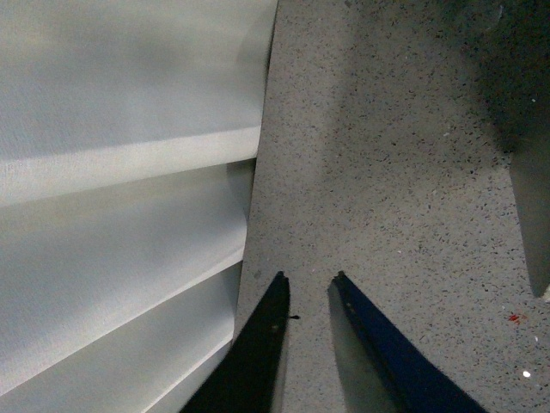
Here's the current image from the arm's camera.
**Question:** In terms of depth, which comes first from the camera: the surface at (x=353, y=137) or the surface at (x=537, y=28)? Return JSON.
**Answer:** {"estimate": "surface at (x=537, y=28)"}

**Question:** In terms of depth, which comes first from the camera: the surface at (x=183, y=212) or the wall near (x=113, y=172)? Return JSON.
**Answer:** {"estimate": "wall near (x=113, y=172)"}

**Question:** In terms of depth, which comes first from the camera: the surface at (x=460, y=287) or the surface at (x=184, y=248)? Return JSON.
**Answer:** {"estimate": "surface at (x=460, y=287)"}

**Question:** Given 10 cm, is the surface at (x=49, y=398) nearer the camera than that? Return JSON.
**Answer:** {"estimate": false}

**Question:** How far back from the lens is the surface at (x=119, y=286), in centimetres? Return JSON.
**Answer:** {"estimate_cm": 29.7}

